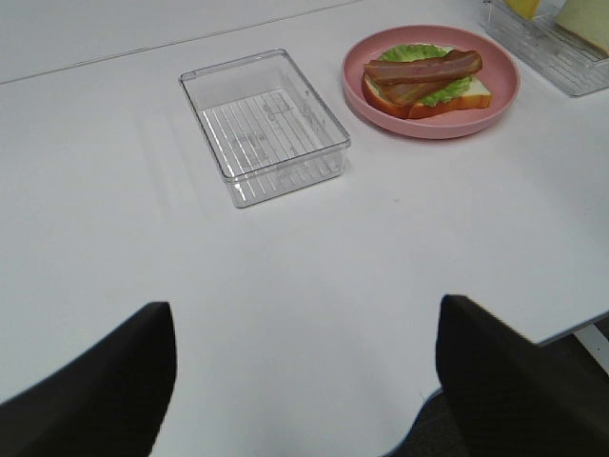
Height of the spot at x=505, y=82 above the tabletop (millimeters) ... 19
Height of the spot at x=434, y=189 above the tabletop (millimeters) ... 0
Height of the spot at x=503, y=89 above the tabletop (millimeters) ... 16
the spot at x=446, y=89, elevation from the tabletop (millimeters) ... 29
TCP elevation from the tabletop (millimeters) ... 247
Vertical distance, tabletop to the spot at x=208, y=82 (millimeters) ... 34
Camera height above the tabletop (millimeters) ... 359
